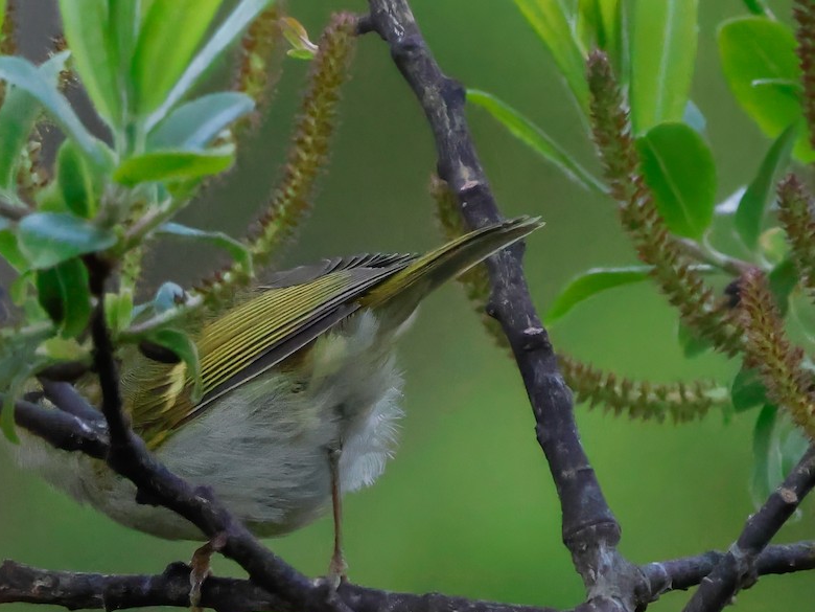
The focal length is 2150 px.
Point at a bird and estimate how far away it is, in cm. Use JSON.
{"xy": [272, 397], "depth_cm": 40.0}
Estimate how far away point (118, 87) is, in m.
0.231
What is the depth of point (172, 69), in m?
0.230
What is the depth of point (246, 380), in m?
0.386
